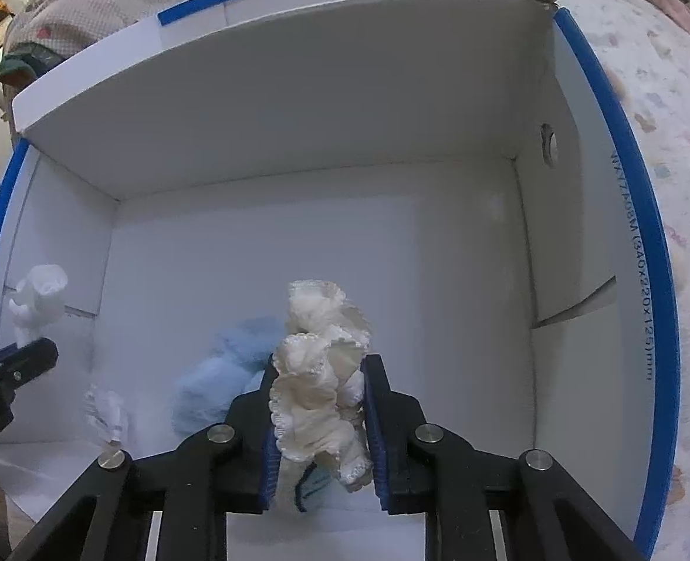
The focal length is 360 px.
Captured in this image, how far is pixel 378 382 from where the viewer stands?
99 mm

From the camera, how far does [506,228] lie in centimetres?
19.8

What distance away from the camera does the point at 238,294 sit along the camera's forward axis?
0.225 meters

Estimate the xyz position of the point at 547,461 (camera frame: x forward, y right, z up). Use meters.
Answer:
(0.063, 0.045, -0.040)

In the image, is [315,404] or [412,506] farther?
[315,404]

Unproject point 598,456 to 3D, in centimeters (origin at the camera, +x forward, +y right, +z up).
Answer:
(9.4, 9.1, -6.3)

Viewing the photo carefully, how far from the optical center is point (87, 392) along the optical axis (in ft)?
0.751

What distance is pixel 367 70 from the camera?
15.1 centimetres

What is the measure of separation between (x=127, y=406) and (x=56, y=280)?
125 millimetres

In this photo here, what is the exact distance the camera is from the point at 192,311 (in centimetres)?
23.0

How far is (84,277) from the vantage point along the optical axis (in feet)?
0.783

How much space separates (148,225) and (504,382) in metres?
0.279

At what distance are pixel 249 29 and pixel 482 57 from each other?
0.107 metres

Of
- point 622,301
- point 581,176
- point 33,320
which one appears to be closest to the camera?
point 622,301

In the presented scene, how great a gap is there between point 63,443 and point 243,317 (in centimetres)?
19.0

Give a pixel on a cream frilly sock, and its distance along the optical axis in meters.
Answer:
(320, 367), 0.090 meters

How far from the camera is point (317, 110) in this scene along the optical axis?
0.592ft

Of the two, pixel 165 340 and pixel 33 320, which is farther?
pixel 165 340
